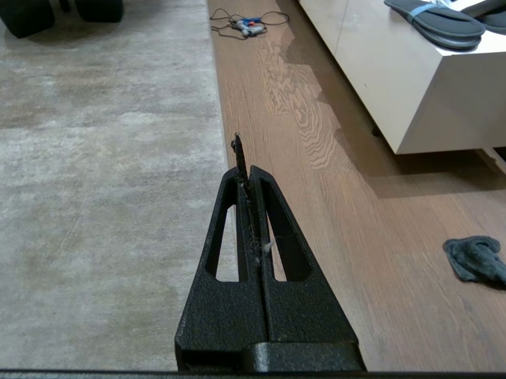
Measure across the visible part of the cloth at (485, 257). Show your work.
Real size: about 11.4 cm
Edge pixels: (481, 282), (489, 237)
Size in pixels = sqrt((489 - 481)^2 + (282 - 237)^2) = 46 px
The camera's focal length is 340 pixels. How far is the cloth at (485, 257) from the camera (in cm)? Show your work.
Distance from the camera = focal length * real size / size in pixels = 340 * 11.4 / 46 = 84.3 cm
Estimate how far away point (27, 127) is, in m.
1.227
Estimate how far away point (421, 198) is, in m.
0.983
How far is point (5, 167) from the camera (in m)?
1.094
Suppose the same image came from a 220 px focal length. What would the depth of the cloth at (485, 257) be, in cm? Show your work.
Distance from the camera = focal length * real size / size in pixels = 220 * 11.4 / 46 = 54.5 cm
